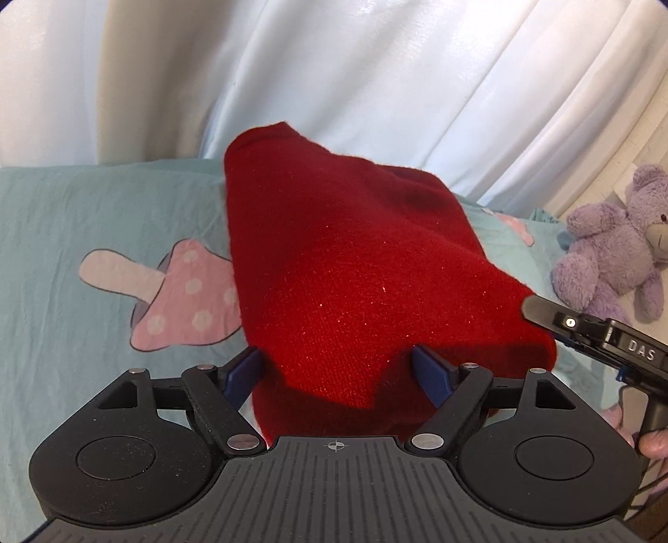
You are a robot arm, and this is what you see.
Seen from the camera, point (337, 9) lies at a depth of 23.7 cm.
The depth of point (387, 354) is 13.2 cm.
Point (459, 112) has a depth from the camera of 39.6 cm.
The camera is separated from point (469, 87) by 35.5 cm.
